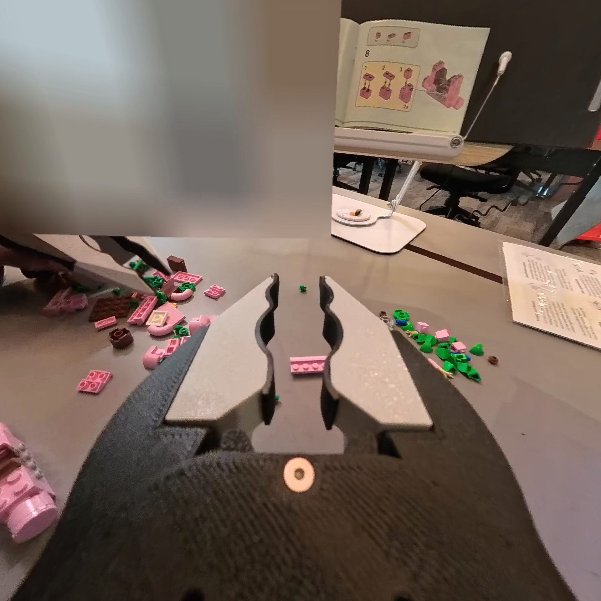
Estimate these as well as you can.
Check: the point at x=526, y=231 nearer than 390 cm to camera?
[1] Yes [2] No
1
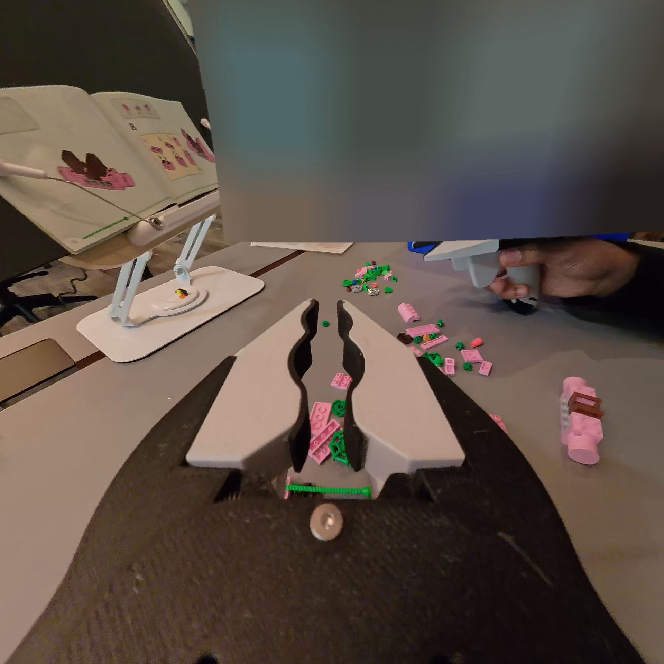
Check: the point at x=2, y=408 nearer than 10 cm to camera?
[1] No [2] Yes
1
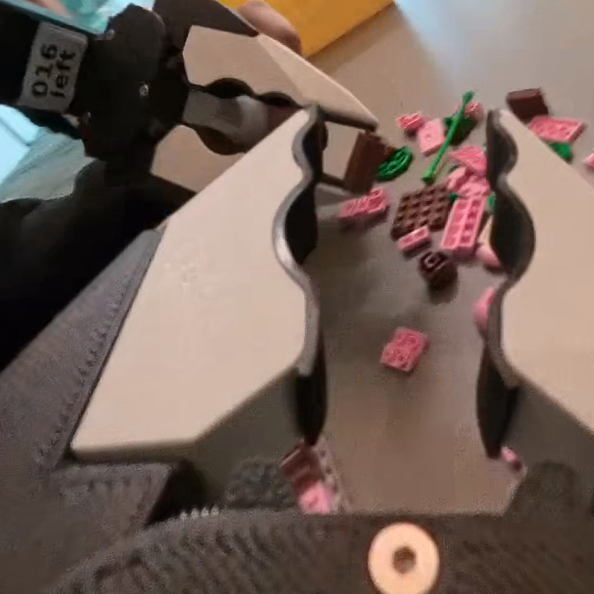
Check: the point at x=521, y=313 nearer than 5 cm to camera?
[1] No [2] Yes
1
